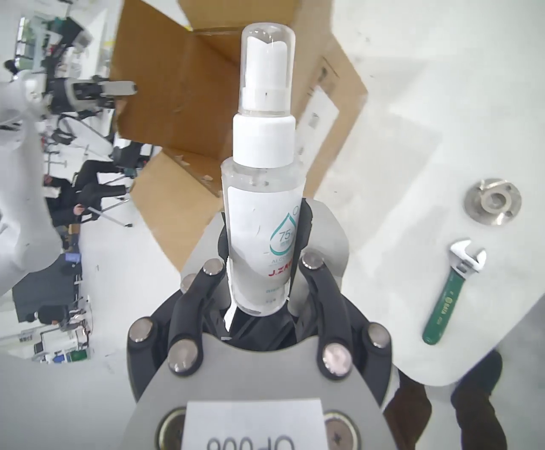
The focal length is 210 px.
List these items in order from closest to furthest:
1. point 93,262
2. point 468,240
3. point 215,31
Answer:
point 468,240, point 215,31, point 93,262

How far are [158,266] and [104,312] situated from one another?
7.220 feet

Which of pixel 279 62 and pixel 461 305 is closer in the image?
pixel 279 62

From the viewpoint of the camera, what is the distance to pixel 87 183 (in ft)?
6.662

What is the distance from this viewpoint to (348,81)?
258mm

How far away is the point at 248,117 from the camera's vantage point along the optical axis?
8.1cm

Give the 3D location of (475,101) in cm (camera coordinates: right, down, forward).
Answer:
(27.2, -14.8, 23.3)

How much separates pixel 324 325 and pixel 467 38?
40.9cm

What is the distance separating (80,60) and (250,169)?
8.564 ft

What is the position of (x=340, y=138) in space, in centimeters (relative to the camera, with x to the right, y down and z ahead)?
(12.3, -12.8, 32.9)

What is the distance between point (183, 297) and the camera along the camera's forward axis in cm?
7.5

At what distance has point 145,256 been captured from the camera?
89.63 inches

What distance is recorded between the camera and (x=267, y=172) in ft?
0.288

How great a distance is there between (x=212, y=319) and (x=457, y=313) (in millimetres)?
340

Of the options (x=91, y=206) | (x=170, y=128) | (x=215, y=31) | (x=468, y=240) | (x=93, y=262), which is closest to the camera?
(x=468, y=240)

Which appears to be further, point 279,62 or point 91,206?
point 91,206

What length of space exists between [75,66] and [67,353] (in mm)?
5619

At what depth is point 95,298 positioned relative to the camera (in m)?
3.636

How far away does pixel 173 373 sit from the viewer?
0.052 meters

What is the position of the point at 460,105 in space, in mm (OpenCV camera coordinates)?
(259, -147, 244)

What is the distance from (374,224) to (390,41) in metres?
0.289

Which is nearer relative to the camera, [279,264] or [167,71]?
[279,264]

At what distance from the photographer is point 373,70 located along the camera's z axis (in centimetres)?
31.2
